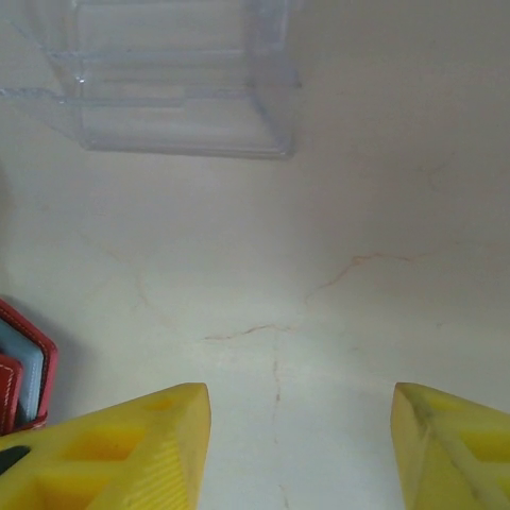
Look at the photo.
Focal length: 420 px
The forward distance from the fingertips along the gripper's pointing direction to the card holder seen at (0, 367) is 6.7cm.
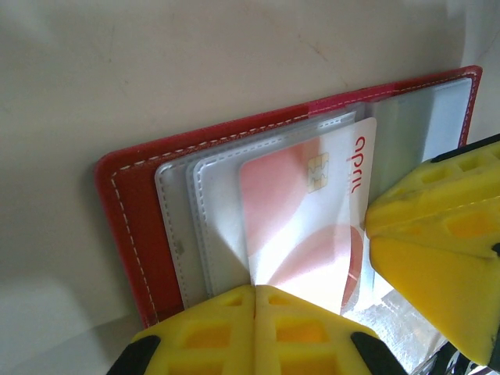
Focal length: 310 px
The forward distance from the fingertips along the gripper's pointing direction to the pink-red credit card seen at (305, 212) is 1.3cm.
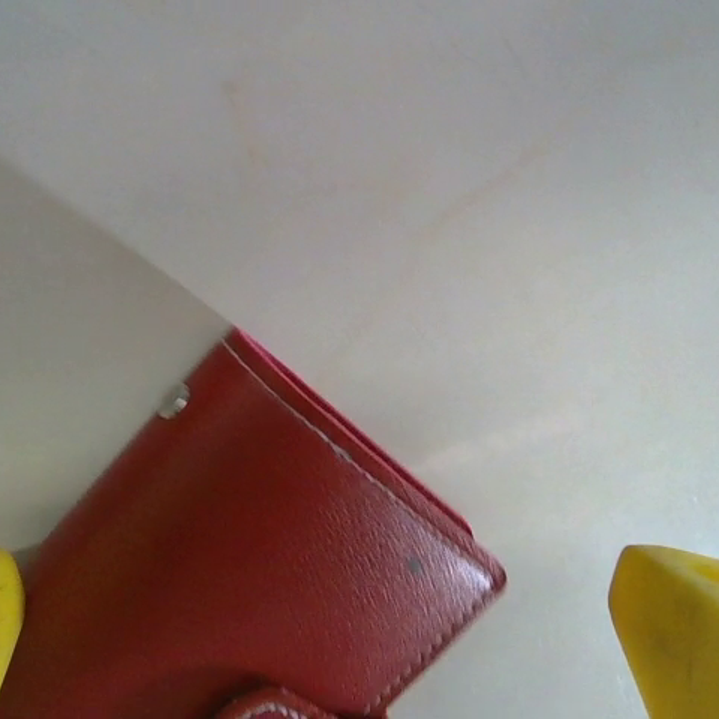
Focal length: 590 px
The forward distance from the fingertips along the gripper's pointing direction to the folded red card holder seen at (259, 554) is 1.1cm.
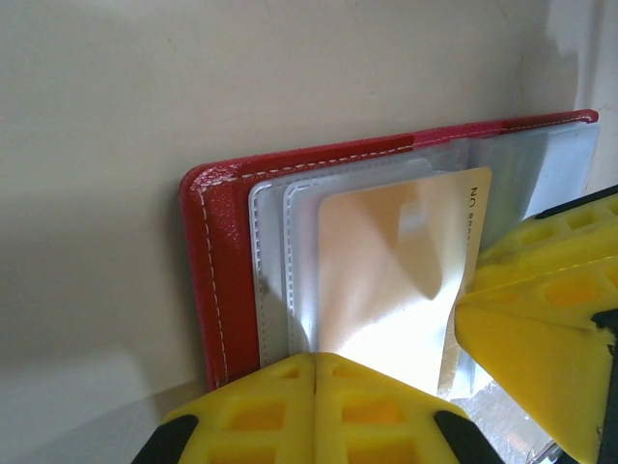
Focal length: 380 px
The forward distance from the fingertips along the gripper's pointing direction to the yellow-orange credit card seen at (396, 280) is 1.6cm.
